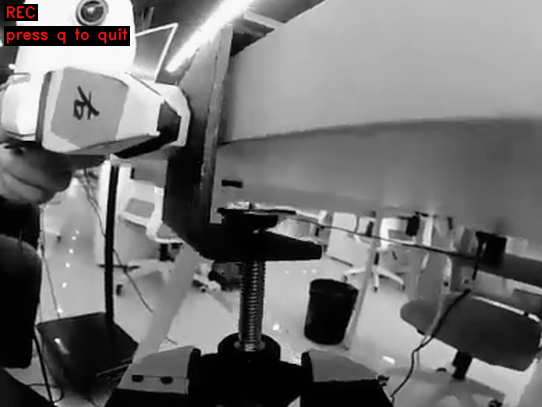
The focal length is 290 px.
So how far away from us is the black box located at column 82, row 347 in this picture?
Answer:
78.9 centimetres
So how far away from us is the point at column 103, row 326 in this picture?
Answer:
97.1 centimetres
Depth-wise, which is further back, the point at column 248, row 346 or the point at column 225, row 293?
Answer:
The point at column 225, row 293
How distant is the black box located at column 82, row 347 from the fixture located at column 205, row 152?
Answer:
109.7 centimetres
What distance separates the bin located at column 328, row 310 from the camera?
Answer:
136.4 centimetres
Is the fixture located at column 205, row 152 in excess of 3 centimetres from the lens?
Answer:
Yes
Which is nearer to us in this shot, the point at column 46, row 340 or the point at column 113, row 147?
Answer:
The point at column 113, row 147
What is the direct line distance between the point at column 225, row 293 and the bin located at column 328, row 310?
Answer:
76.0 centimetres
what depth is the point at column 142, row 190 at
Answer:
160.4 centimetres
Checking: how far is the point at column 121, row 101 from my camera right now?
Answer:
6.3 centimetres
